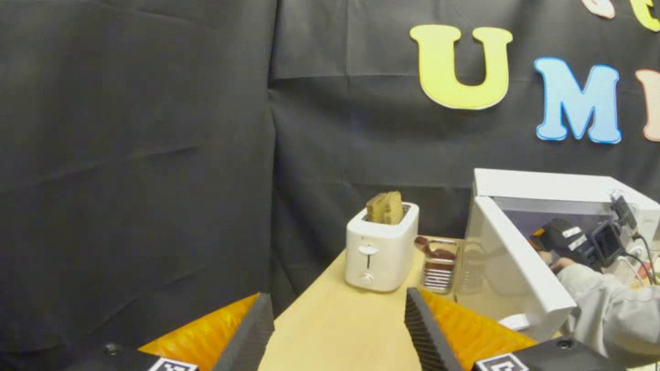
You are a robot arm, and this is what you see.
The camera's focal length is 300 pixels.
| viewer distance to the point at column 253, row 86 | 35.7 in |
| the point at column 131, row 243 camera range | 22.8 in |
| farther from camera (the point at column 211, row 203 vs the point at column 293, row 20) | the point at column 293, row 20 |
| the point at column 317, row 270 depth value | 45.1 in |
